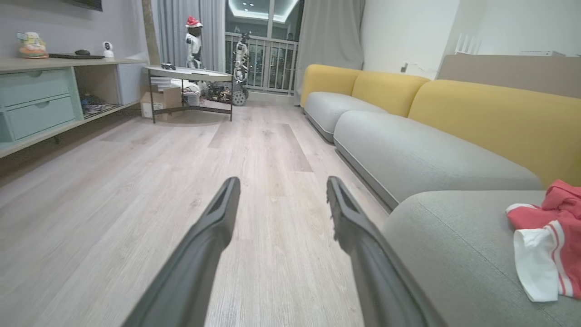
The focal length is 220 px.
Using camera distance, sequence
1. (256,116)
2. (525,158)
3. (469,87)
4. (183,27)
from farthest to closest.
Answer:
(183,27)
(256,116)
(469,87)
(525,158)

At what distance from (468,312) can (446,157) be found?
2.236 feet

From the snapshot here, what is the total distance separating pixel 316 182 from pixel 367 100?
1.605 meters

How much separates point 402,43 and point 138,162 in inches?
111.90

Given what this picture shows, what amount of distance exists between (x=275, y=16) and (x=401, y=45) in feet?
6.874

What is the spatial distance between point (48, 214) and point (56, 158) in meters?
0.606

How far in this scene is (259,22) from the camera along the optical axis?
11.775 feet

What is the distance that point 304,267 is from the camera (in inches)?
29.77

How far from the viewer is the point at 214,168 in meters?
1.338

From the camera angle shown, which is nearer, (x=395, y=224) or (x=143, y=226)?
(x=395, y=224)

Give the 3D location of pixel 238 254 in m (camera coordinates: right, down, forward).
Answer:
(-0.176, 0.346, 0.772)

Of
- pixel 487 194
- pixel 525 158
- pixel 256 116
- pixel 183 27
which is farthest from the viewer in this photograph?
pixel 183 27

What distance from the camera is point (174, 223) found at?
34.53 inches

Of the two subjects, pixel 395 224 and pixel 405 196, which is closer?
pixel 395 224

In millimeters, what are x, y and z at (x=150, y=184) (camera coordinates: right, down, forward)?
(-692, 147, 1106)

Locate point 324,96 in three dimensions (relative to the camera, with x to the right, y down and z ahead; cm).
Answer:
(39.1, -65.0, 243.8)

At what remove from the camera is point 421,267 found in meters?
0.518

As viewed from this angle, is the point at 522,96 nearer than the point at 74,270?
No

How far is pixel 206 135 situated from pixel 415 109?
1746 millimetres

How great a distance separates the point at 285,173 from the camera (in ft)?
4.597

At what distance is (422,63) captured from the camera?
2184 millimetres

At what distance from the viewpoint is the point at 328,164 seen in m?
1.607

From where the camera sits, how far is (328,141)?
2107mm
